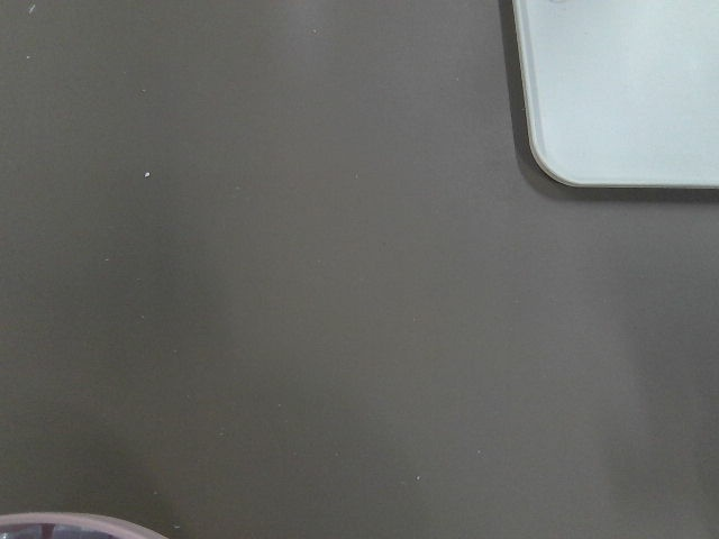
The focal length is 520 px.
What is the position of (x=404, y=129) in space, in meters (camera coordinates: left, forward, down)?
(-0.032, 0.368, -0.101)

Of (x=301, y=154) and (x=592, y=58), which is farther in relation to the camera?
(x=592, y=58)

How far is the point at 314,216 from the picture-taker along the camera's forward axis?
13.59 inches

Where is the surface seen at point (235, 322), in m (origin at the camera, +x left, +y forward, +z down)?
(0.077, 0.323, 0.031)

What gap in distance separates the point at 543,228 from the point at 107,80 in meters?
0.31

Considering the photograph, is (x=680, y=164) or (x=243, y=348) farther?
(x=680, y=164)

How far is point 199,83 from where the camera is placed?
354mm

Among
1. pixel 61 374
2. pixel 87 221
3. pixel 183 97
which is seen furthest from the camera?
pixel 183 97

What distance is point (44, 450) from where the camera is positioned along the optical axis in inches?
11.54

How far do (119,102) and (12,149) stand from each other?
0.07 meters

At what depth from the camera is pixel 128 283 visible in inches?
12.58

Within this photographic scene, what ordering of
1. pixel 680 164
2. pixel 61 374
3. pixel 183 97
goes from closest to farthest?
pixel 61 374 < pixel 183 97 < pixel 680 164

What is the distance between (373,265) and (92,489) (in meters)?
0.21

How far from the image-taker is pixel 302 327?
0.33m

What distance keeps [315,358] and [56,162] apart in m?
0.20

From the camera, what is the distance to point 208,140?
0.35m

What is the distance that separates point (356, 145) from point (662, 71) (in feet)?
0.84

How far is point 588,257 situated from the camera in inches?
14.43

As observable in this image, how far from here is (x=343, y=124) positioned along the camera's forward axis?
0.36 metres

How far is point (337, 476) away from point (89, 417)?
0.486 ft

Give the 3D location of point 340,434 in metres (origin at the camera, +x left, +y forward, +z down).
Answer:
(0.012, 0.318, 0.098)

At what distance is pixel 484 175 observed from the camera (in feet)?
1.21

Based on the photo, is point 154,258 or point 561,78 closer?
point 154,258
